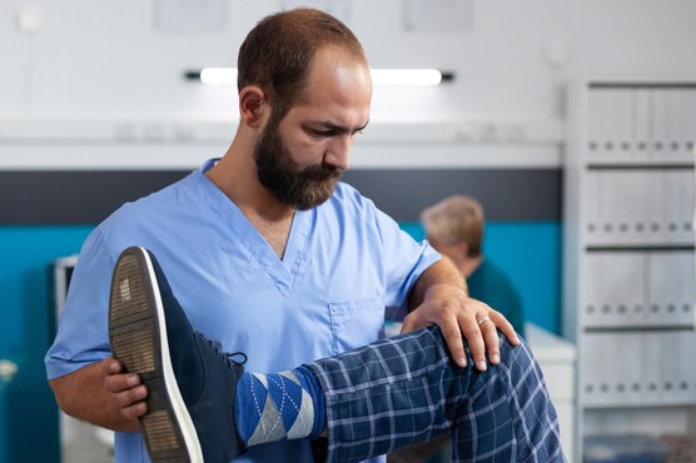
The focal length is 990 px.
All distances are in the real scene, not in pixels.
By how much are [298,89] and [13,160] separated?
2.63 m

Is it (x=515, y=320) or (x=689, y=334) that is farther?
(x=689, y=334)

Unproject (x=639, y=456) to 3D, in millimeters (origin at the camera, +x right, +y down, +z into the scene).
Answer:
(1140, 880, 3893)

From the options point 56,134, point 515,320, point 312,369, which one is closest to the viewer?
point 312,369

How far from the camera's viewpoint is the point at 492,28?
3976mm

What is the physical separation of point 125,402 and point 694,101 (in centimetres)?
306

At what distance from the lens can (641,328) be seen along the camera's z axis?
12.8 feet

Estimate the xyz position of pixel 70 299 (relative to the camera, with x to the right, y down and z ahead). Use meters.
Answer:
(-0.41, 0.10, 1.45)

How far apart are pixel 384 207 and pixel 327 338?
8.01 feet

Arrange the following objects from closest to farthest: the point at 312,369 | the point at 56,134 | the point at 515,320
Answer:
the point at 312,369
the point at 515,320
the point at 56,134

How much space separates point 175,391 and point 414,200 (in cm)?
273

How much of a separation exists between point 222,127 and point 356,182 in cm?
57

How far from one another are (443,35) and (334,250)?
2511 millimetres

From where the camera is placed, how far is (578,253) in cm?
381

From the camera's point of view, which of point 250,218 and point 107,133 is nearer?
point 250,218

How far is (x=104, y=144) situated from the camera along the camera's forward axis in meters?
3.81

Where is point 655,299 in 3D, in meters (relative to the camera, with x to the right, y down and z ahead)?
(1.19, 0.26, 3.85)

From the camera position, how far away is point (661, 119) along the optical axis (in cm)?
380

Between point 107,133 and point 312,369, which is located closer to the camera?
point 312,369

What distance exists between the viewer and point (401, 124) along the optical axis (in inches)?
153

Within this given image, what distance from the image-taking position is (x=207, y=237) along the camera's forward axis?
1.50 meters

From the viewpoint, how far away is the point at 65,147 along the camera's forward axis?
149 inches

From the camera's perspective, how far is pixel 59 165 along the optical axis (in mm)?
3802
